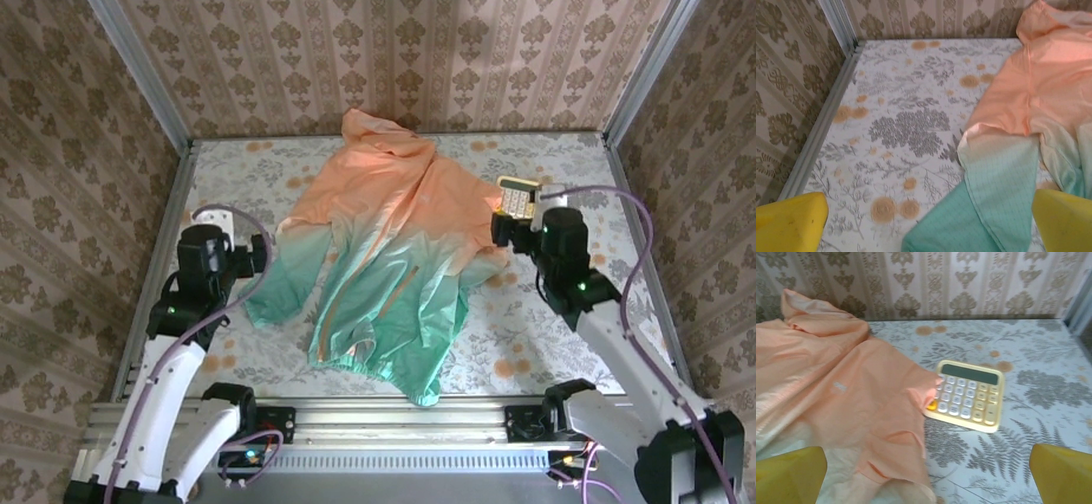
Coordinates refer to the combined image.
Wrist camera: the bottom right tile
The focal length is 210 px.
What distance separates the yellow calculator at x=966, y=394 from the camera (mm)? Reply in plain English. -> Maybe 339 mm.
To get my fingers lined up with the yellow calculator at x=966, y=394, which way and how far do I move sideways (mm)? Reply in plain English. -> Best guess: 68 mm to the right.
